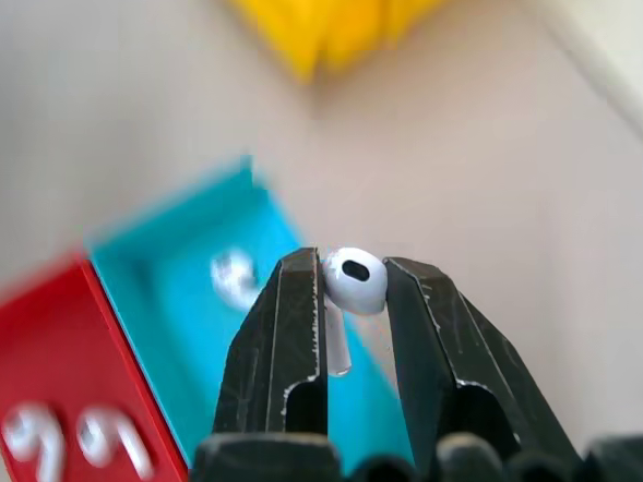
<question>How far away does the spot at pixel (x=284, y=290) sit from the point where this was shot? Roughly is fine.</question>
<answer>0.08 m</answer>
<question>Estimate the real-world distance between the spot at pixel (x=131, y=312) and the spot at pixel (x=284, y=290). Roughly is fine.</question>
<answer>0.14 m</answer>
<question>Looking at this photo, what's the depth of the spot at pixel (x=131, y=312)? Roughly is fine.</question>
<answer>0.19 m</answer>
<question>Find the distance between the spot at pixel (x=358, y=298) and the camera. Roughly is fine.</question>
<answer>0.09 m</answer>
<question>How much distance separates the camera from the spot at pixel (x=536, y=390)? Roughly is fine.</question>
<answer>0.06 m</answer>
